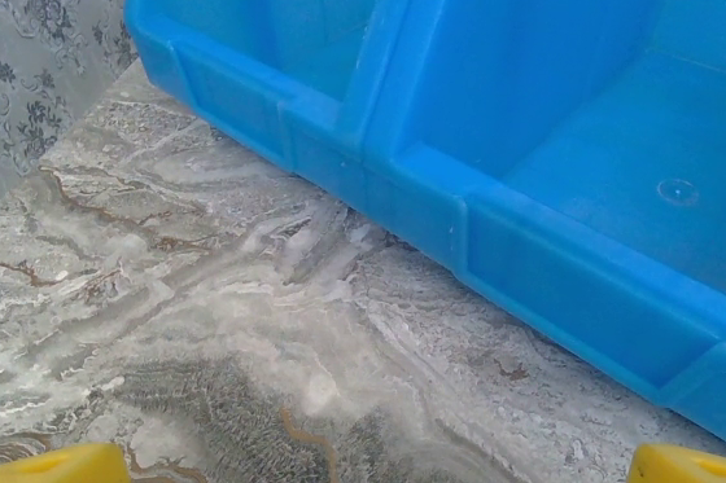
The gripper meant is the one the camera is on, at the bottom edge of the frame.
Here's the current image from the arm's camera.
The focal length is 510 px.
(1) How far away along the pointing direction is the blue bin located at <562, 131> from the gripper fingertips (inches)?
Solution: The axial distance from the jaws to the blue bin located at <562, 131> is 7.5 inches.
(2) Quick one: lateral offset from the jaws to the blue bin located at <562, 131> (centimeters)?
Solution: The side offset from the fingertips to the blue bin located at <562, 131> works out to 9.2 centimeters right.
